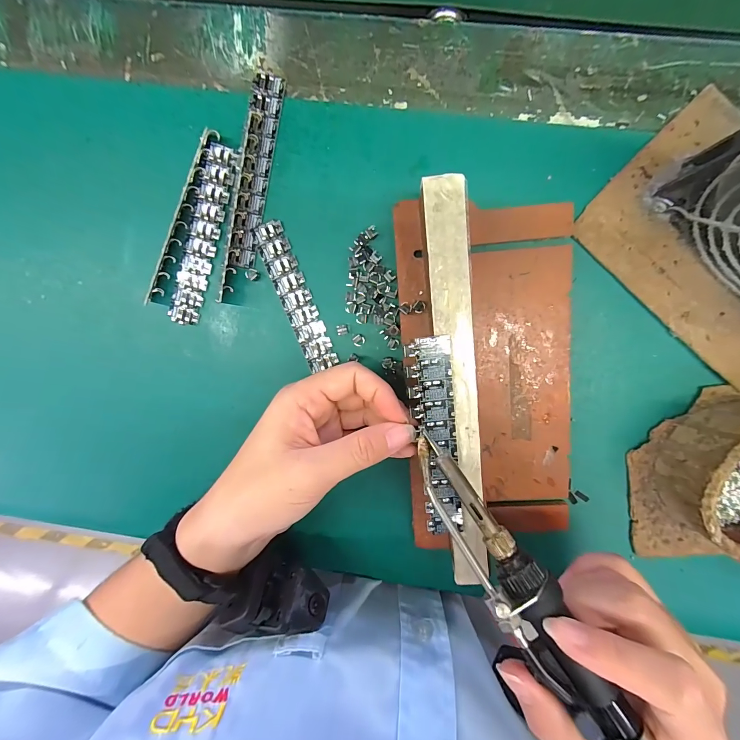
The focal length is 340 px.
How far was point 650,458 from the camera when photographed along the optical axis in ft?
0.694

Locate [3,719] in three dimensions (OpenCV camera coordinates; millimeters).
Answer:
(-191, 182, 178)

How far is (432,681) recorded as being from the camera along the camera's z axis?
181 millimetres

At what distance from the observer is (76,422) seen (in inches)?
37.59

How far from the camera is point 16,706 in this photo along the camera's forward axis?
0.606 ft

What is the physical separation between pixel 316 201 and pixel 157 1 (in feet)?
0.477

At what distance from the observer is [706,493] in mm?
176

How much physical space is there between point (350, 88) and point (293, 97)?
0.034 meters

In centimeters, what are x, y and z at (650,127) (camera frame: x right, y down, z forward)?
(15.5, -13.4, 18.8)

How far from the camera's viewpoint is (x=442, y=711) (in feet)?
0.561

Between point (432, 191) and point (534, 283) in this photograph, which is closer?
point (432, 191)

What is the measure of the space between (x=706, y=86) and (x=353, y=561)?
1.147ft

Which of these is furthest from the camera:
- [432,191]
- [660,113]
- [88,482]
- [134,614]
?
[88,482]

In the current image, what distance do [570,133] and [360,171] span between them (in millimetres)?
121

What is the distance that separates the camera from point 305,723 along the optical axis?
157 millimetres

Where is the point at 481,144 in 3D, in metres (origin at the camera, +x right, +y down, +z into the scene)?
(0.064, -0.130, 0.195)

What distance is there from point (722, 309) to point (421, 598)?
25.6cm

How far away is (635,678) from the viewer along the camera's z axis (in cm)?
12.3

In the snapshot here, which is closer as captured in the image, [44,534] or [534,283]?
[534,283]

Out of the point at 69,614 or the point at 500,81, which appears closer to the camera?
the point at 500,81

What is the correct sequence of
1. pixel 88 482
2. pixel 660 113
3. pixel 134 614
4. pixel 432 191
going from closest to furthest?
1. pixel 432 191
2. pixel 660 113
3. pixel 134 614
4. pixel 88 482

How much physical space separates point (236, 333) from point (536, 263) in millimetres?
190

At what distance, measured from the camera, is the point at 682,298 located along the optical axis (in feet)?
0.642
